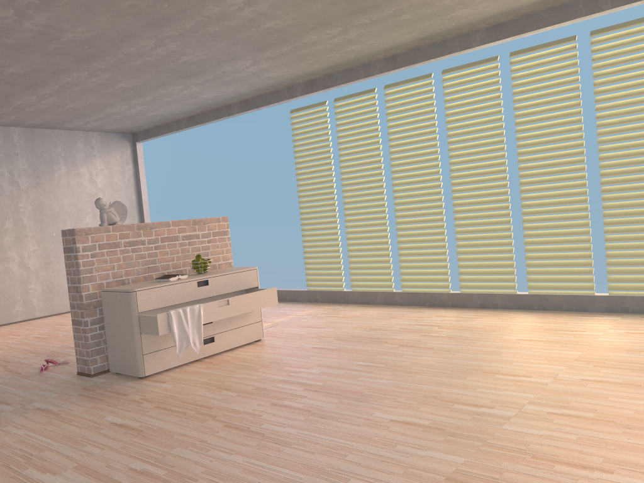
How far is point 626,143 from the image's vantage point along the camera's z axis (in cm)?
429

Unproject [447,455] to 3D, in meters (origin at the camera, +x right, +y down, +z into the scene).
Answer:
(0.49, 0.84, 2.19)

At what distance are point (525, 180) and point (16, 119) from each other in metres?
5.81

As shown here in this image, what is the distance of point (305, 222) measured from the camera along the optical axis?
642 centimetres

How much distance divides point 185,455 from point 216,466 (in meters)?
0.22

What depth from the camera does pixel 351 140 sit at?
589cm

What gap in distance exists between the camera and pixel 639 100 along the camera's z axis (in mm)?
4194

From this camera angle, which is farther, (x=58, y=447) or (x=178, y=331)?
(x=178, y=331)

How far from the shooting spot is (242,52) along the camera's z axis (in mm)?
4883

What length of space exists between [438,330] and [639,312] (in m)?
1.54

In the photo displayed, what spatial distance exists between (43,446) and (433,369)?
2.14m

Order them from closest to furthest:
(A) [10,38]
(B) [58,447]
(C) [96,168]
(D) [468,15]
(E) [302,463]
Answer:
(E) [302,463] → (B) [58,447] → (A) [10,38] → (D) [468,15] → (C) [96,168]

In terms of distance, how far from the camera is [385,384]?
10.3 feet

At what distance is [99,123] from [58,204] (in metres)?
1.22

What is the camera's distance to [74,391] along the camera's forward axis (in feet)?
11.9

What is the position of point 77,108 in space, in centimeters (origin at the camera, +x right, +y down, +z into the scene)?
(-280, -153, 640)

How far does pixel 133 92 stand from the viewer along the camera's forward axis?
19.4 ft

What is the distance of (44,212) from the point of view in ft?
24.0

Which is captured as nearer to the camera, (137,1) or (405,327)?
(137,1)

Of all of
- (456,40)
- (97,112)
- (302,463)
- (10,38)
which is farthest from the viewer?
(97,112)

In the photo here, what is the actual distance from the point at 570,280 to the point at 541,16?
2180mm

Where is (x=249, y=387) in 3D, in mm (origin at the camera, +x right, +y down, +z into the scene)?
(-436, 875, 3350)

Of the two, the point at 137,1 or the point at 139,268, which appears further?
the point at 139,268
